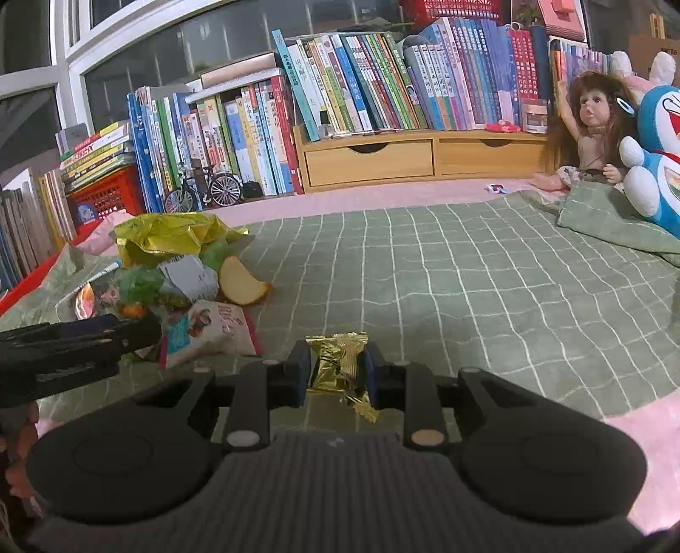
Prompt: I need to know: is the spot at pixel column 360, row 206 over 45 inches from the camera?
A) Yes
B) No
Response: B) No

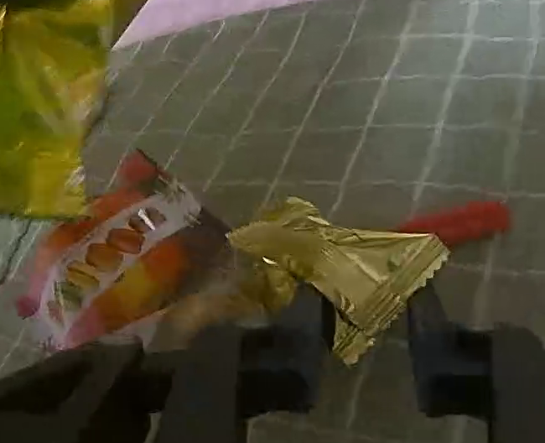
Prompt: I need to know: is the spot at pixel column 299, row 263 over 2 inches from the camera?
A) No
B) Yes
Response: B) Yes

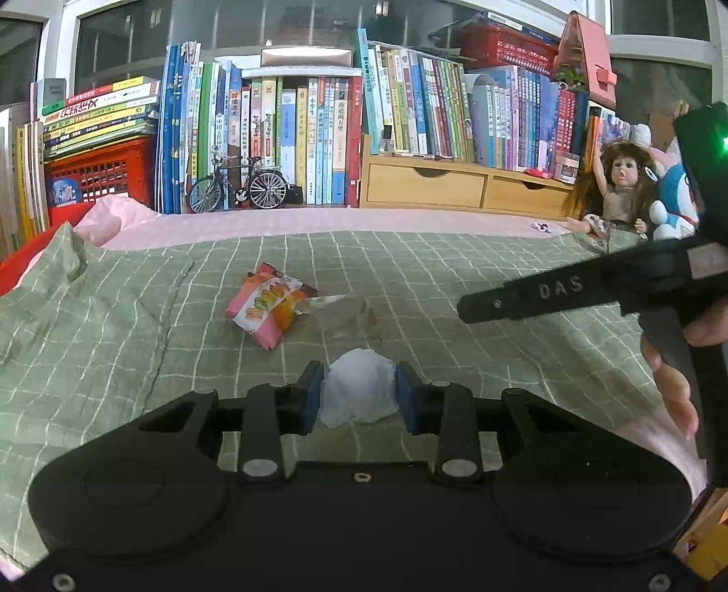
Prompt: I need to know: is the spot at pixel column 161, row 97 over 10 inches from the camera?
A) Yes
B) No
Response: A) Yes

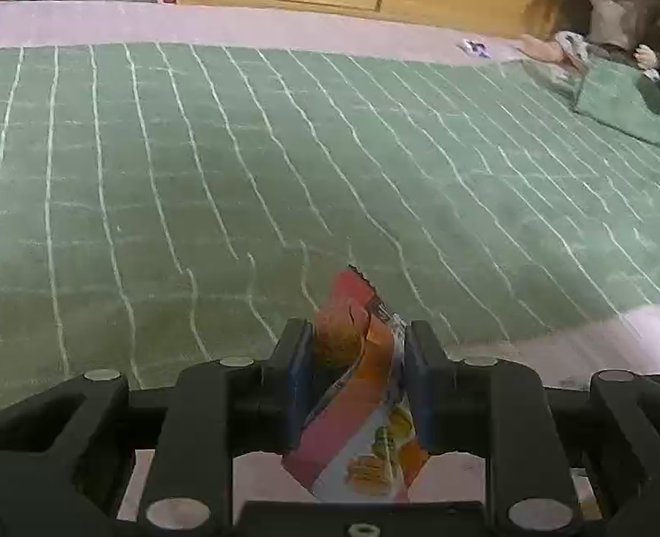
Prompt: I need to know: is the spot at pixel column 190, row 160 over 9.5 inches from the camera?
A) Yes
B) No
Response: A) Yes

